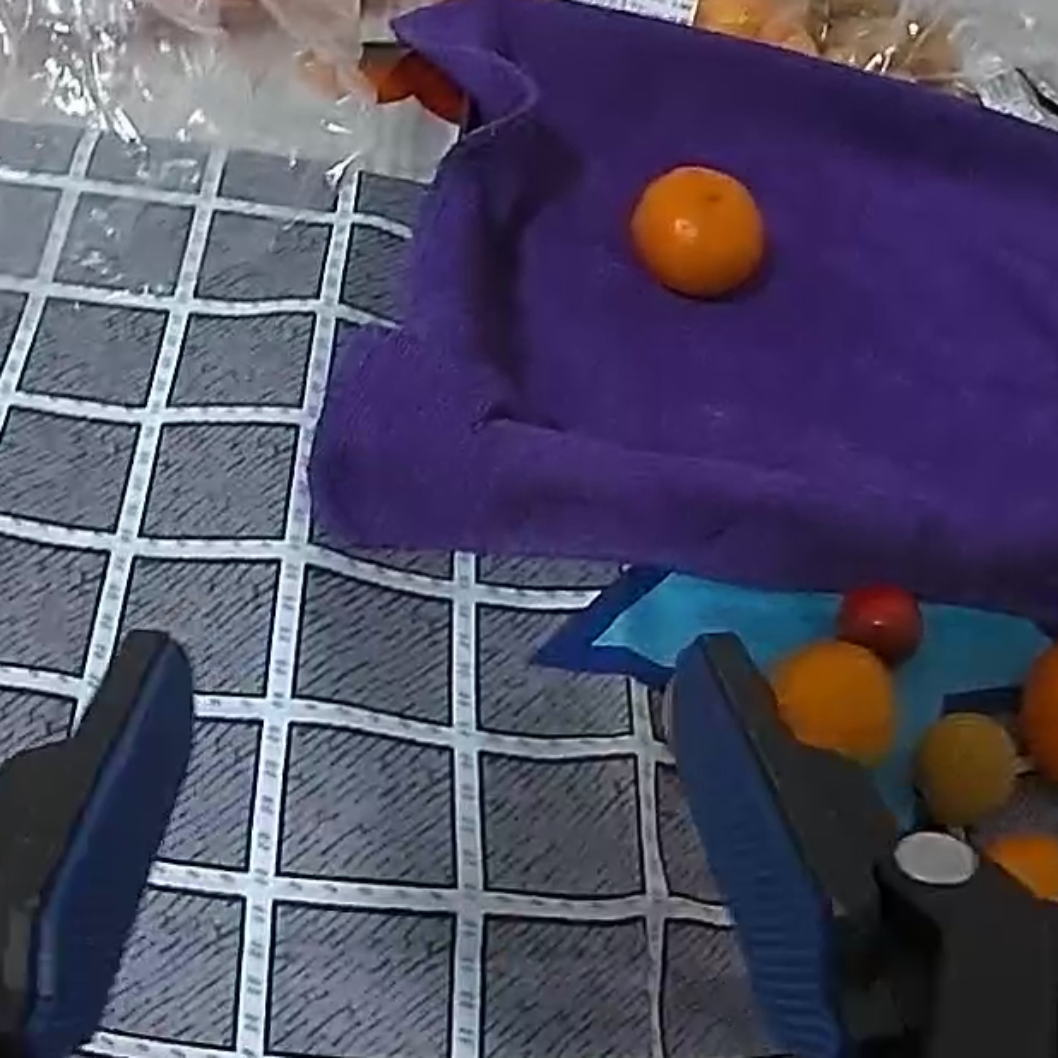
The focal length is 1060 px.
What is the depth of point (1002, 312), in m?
0.34
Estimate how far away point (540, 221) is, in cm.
33.0
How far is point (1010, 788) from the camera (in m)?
0.22
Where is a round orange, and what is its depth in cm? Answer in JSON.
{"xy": [692, 221], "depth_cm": 30.6}
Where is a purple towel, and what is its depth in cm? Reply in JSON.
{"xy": [930, 398], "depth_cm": 31.2}
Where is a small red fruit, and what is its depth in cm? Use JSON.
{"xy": [882, 615], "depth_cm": 24.0}
